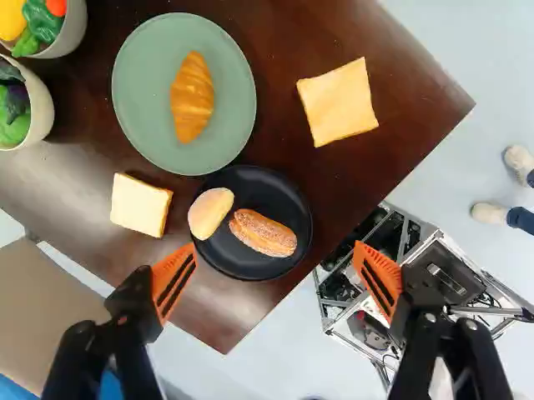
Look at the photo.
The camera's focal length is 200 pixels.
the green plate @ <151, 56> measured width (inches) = 10.1
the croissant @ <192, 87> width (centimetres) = 6.9
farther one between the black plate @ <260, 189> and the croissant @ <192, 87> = black plate
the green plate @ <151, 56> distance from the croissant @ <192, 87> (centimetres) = 9.7
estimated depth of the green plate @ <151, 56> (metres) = 0.329
